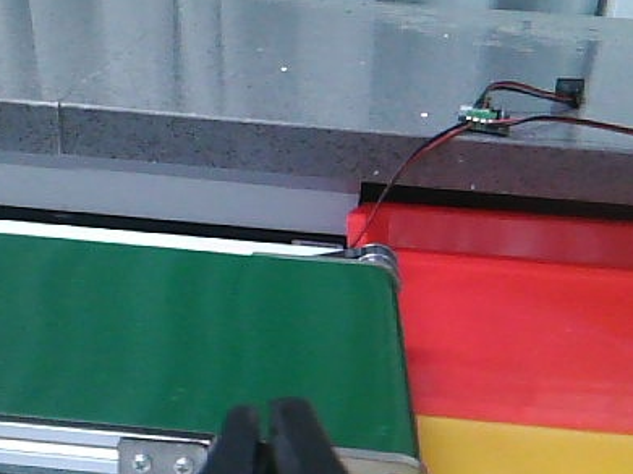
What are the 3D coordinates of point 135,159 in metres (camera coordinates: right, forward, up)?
(-0.132, 0.574, 0.057)

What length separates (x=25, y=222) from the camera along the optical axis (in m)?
0.60

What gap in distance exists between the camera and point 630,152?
560 millimetres

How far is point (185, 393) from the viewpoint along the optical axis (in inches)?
12.25

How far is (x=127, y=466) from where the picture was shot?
28.9 cm

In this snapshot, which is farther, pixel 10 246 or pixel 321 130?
pixel 321 130

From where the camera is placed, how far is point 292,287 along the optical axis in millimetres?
396

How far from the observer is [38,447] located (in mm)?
289

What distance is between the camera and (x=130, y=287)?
382 mm

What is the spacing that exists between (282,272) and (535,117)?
10.55 inches

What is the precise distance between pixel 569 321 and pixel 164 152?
11.74 inches

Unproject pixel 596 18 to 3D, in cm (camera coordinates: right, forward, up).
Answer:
(37.9, 112.7, 29.7)

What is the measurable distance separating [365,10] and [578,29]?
0.26 meters

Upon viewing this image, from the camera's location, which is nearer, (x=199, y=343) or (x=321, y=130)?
(x=199, y=343)

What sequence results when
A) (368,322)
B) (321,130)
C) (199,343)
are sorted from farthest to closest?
(321,130)
(368,322)
(199,343)

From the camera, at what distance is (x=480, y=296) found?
547mm

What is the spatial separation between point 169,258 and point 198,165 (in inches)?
6.86

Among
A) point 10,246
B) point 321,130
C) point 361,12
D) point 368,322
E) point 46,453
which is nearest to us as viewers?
point 46,453

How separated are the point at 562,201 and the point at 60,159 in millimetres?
370

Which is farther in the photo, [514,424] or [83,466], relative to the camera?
[514,424]

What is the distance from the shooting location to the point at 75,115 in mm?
562

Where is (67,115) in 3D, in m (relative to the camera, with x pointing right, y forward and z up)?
(-0.178, 0.562, 0.087)

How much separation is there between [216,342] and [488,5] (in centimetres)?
95.4
